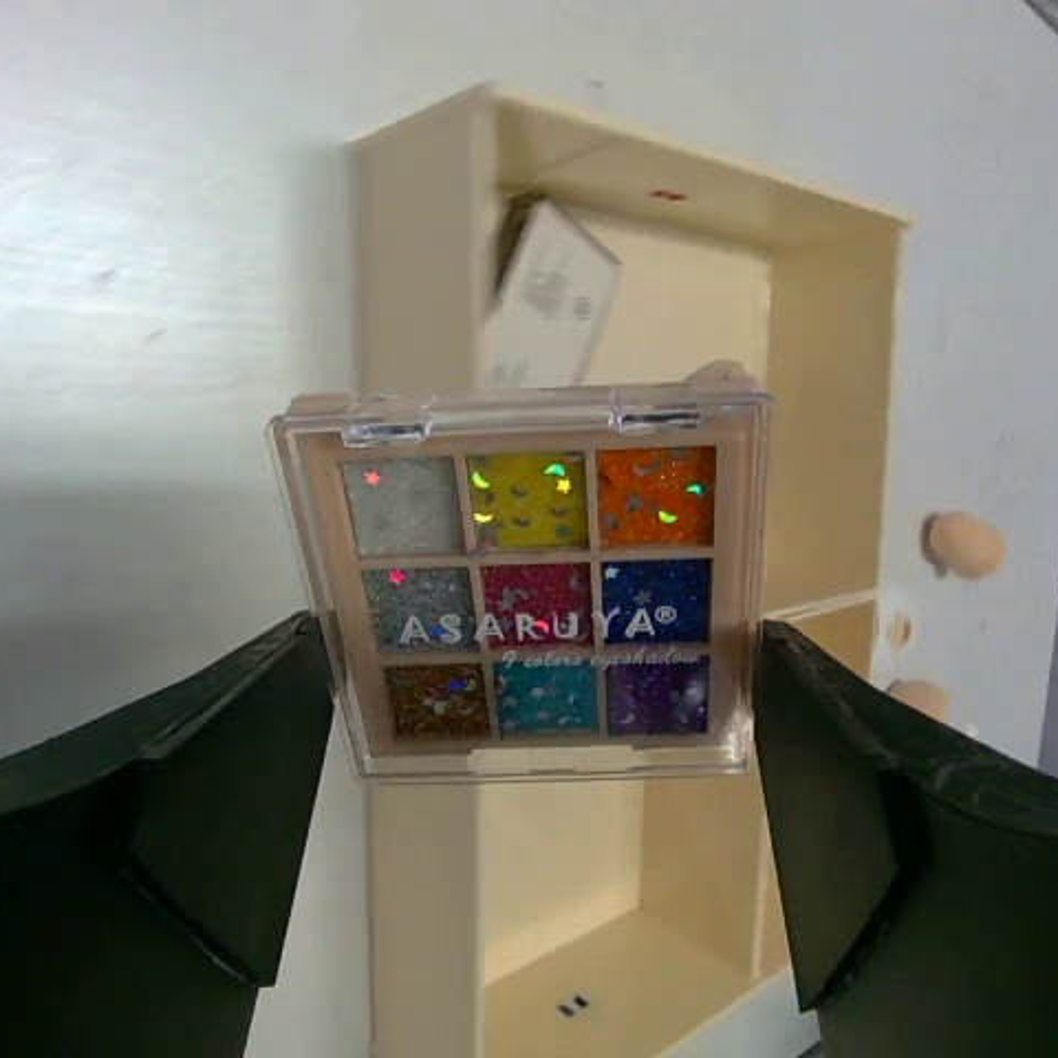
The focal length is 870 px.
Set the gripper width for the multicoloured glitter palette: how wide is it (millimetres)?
70
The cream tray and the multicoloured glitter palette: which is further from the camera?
cream tray
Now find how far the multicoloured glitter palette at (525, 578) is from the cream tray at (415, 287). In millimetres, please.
154
